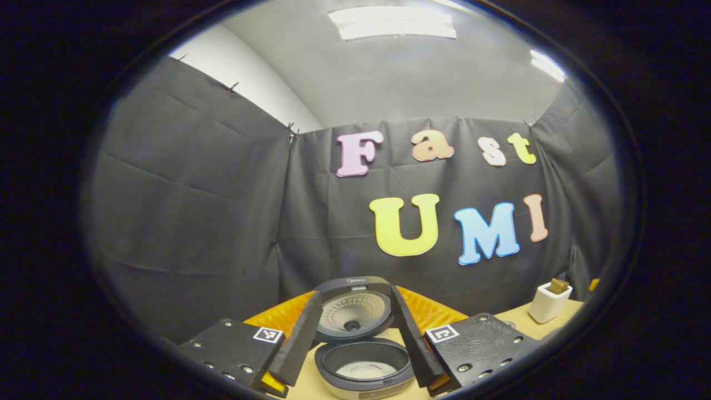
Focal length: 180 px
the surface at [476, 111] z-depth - 209.0 centimeters.
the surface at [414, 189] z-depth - 90.4 centimeters.
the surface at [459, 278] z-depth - 67.7 centimeters.
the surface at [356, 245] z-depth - 84.7 centimeters.
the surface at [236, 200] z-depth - 72.0 centimeters.
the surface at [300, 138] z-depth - 122.5 centimeters.
